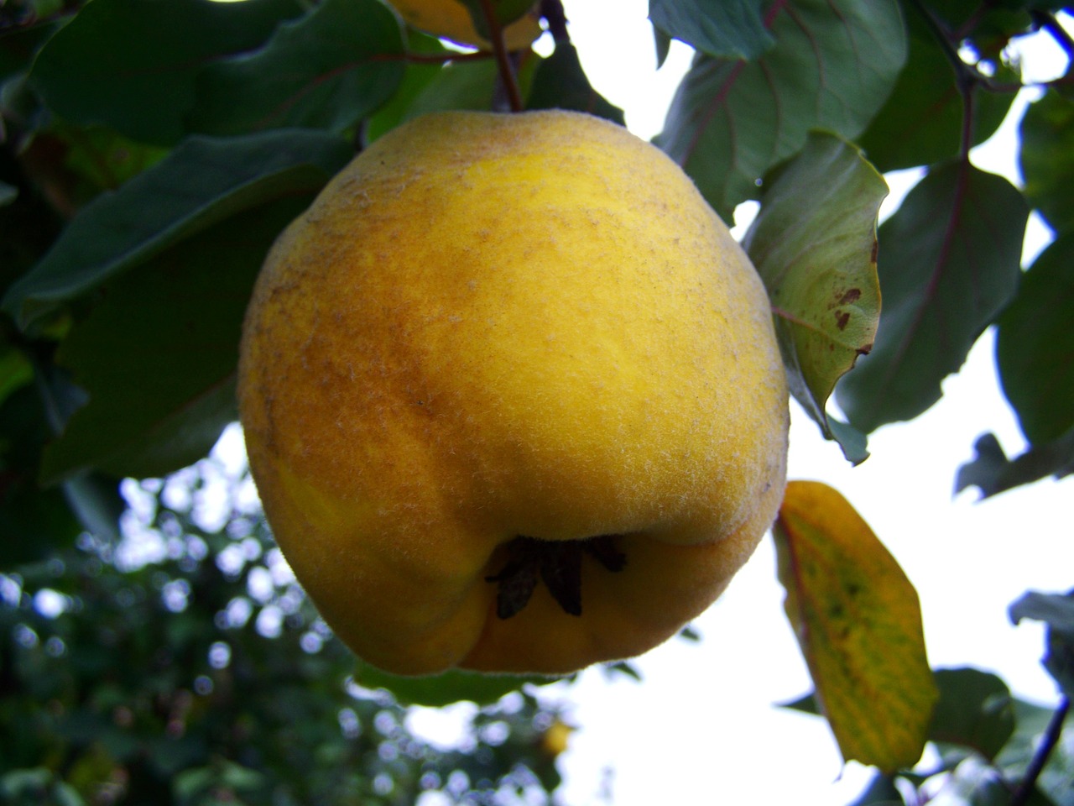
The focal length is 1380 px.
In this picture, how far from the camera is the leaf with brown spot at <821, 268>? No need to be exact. 21 cm
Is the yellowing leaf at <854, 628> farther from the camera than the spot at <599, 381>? Yes
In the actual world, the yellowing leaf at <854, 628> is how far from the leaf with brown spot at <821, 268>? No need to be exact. 8 cm
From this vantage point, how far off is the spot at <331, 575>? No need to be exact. 20 cm
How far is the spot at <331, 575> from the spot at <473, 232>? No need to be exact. 5 cm
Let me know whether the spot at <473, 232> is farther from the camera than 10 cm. Yes
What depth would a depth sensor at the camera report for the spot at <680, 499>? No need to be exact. 19 cm
